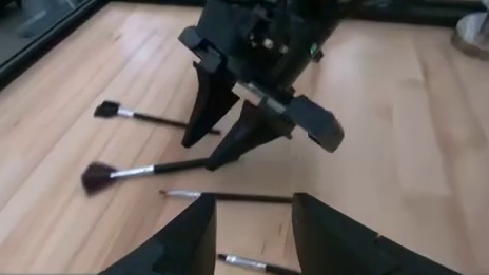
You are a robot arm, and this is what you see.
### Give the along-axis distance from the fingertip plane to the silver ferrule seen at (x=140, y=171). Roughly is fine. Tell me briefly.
Still 209 mm.

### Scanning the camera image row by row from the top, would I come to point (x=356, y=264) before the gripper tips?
No.

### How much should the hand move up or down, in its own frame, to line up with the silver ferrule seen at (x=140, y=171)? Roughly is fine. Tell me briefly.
Shift 76 mm down.

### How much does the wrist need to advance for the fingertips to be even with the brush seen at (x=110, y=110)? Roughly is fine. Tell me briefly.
296 mm in the pointing direction.

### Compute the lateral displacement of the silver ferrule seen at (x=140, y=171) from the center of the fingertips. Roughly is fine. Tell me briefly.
From here, 94 mm to the left.

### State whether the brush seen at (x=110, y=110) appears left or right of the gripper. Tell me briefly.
Hmm, left.

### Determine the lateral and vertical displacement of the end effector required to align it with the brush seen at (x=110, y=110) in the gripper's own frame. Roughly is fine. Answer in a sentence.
Move the gripper 147 mm to the left and 35 mm down.

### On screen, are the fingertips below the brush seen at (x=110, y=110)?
Yes.

